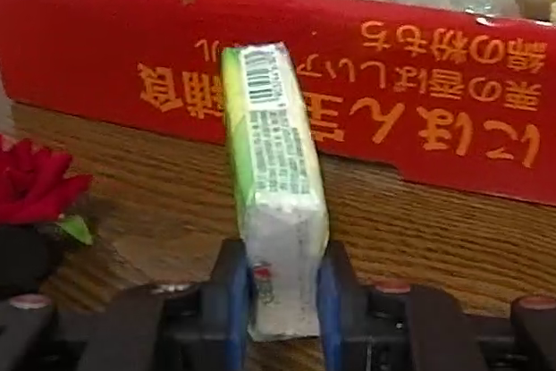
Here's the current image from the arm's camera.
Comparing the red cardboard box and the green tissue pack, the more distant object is the red cardboard box.
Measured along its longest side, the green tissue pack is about 0.070 meters.
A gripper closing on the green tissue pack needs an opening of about 0.017 meters.
